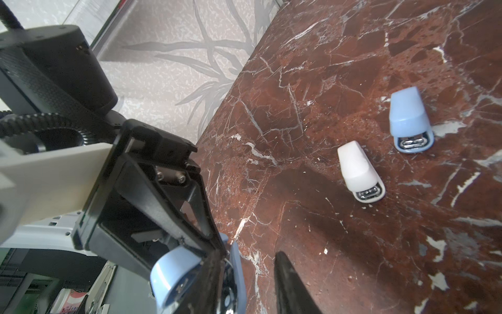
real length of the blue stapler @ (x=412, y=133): 5.9 cm.
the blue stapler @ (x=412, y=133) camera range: 15.6 cm.
